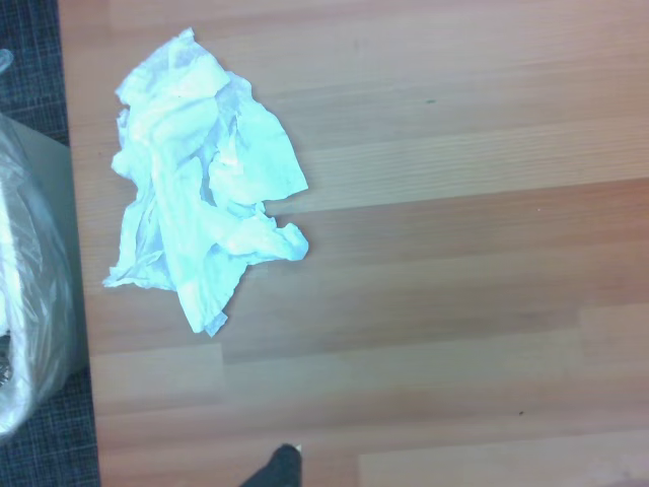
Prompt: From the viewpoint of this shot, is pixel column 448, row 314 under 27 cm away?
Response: No

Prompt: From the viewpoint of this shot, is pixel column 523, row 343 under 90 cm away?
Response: Yes

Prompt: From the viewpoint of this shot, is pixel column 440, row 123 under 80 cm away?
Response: Yes

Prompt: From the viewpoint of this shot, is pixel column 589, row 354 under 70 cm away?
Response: Yes

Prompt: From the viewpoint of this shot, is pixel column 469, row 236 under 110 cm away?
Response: Yes

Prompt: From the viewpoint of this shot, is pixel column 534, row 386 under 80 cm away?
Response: Yes

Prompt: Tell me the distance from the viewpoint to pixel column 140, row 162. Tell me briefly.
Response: It's 45.8 cm away.

